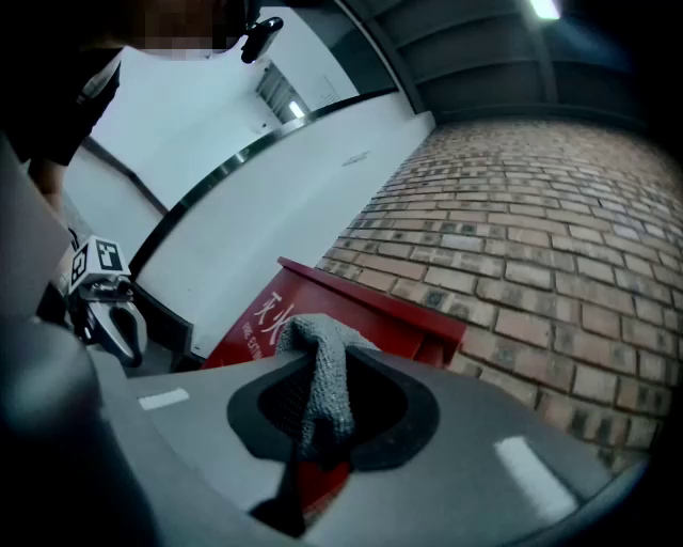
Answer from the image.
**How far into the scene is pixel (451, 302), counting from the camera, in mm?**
Pixel (451, 302) sits about 300 millimetres away.

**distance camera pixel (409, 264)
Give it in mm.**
Roughly 424 millimetres from the viewpoint.

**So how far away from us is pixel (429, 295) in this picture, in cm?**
It's about 34.0 centimetres away.

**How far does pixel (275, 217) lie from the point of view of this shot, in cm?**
67.2 centimetres, roughly.

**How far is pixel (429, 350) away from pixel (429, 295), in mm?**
Around 258 millimetres.

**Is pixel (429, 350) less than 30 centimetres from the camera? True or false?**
true

